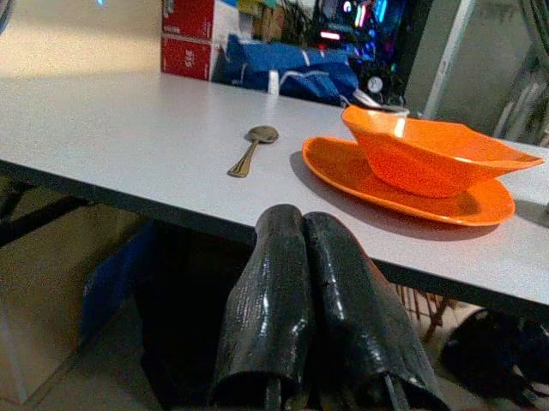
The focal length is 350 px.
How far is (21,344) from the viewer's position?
73.3 cm

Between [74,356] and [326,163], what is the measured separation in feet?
2.895

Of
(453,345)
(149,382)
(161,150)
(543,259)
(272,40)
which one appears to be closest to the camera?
(543,259)

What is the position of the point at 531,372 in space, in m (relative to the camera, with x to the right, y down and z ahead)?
(0.706, 0.466, 0.948)

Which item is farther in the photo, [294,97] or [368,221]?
[294,97]

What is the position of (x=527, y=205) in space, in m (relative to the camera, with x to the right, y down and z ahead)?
(0.288, 0.004, 0.390)

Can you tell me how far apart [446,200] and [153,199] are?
277 millimetres

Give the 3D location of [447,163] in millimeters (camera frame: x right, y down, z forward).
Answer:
(144, -33, 287)

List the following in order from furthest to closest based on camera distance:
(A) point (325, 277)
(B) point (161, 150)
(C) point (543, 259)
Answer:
(B) point (161, 150)
(C) point (543, 259)
(A) point (325, 277)

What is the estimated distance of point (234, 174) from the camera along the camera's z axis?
342 millimetres

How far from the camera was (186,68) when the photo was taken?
976 mm

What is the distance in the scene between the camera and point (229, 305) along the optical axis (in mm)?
65

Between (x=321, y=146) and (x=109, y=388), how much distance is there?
0.811 meters

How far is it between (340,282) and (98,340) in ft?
3.578

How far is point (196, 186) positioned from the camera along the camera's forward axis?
30.7cm

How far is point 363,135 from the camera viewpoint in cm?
32.4

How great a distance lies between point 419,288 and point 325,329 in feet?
0.665

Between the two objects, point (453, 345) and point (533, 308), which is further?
point (453, 345)

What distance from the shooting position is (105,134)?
1.306 ft

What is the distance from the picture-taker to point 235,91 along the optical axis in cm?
85.1

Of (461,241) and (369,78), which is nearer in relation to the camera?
(461,241)

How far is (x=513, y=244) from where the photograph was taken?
0.295 metres

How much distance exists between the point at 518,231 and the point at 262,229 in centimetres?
33.4
